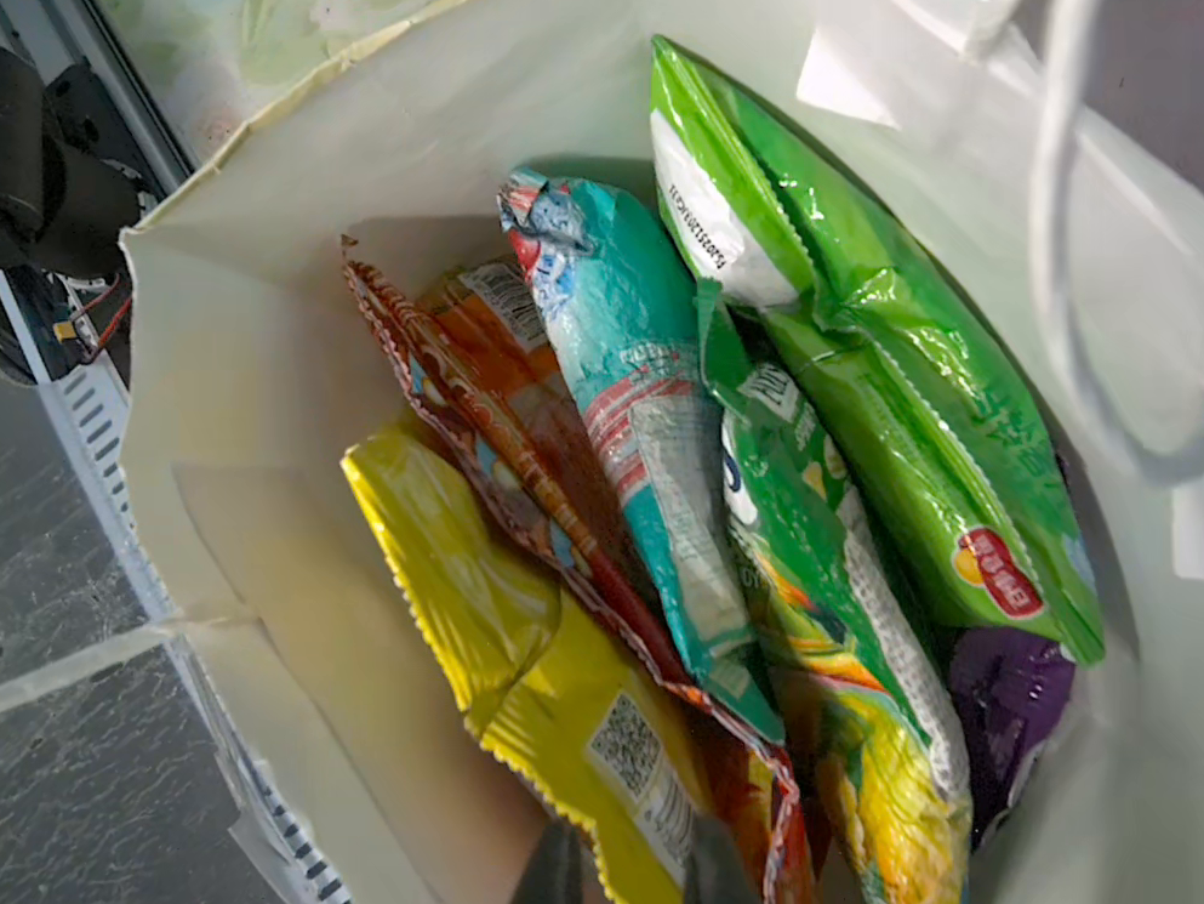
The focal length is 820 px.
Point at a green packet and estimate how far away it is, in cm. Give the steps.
Location: (911, 382)
Edges: (661, 38), (1092, 663)
Span in the image = √((1092 - 661)² + (663 - 38)²) = 759 px
Actual span ≈ 16.7 cm
Distance from the camera = focal length · actual span / span in the image = 820 · 16.7 / 759 = 18.0 cm
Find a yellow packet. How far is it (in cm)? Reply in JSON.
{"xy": [564, 711], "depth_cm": 16.4}
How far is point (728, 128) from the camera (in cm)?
20.6
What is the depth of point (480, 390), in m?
0.22
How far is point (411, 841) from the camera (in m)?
0.15
